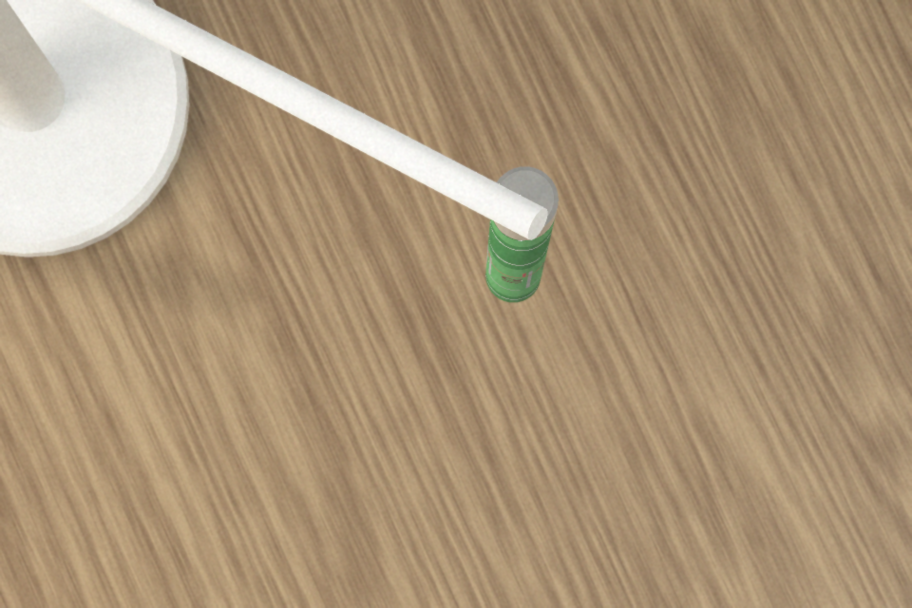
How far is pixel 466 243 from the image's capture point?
88.6 cm

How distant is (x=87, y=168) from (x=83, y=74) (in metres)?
0.032

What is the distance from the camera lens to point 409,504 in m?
0.875

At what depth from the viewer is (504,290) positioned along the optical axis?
655 mm

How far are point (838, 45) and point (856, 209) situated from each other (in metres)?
0.057

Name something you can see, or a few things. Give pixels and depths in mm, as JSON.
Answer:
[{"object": "marker", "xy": [513, 249], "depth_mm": 587}]

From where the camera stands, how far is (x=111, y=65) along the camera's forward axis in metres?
0.880

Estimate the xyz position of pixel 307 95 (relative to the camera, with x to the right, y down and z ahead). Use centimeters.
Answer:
(-3.2, -4.4, 56.3)

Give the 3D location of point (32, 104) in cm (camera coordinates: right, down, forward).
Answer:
(-13.5, -6.4, 84.3)

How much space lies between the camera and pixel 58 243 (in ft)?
2.865

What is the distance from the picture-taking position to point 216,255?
0.886 meters

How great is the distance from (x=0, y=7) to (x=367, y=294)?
0.601ft

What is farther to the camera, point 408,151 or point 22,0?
point 22,0

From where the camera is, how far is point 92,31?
88.1cm

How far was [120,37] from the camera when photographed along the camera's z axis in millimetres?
881
